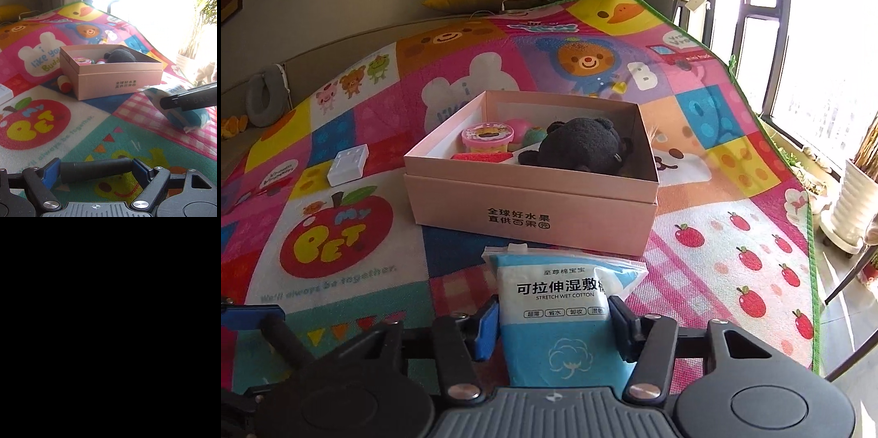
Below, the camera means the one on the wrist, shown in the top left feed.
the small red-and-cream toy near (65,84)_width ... 2.6 cm.
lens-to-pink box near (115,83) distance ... 28.5 cm.
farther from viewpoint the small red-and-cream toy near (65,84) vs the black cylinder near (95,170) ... The small red-and-cream toy.
